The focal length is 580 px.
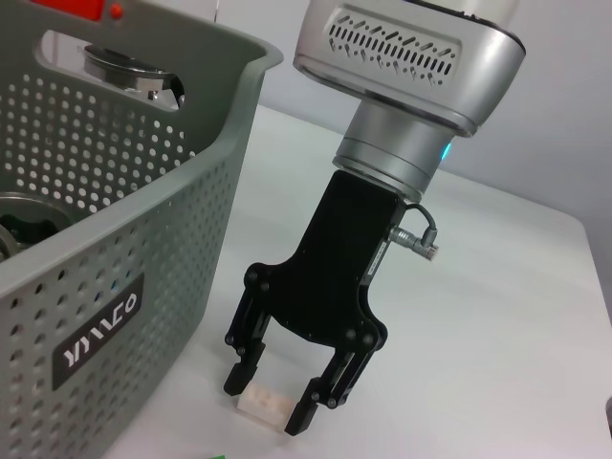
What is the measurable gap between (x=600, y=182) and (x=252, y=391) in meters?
0.620

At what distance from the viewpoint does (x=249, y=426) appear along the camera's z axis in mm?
340

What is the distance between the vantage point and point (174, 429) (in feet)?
1.067

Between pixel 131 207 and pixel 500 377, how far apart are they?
337 millimetres

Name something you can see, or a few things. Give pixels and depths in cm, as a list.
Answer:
- cream block (266, 405): 35.5 cm
- grey-green storage bin (104, 221): 19.7 cm

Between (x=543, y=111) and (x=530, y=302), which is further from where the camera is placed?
(x=543, y=111)

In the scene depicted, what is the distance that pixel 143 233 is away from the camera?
0.239 metres

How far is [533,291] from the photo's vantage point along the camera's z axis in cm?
58.0

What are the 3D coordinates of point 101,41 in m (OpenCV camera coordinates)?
(-0.129, -0.125, 0.383)

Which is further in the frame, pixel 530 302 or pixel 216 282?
pixel 530 302

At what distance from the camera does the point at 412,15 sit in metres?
0.240

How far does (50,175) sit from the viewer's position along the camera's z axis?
431mm

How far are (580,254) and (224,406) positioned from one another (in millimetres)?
511

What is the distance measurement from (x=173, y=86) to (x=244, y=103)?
0.919 feet

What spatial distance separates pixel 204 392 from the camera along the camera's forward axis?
0.354m

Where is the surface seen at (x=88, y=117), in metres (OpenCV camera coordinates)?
(-0.146, -0.081, 0.406)

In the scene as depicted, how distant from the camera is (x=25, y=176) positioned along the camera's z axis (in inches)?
17.13

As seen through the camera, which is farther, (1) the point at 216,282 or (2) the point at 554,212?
(2) the point at 554,212
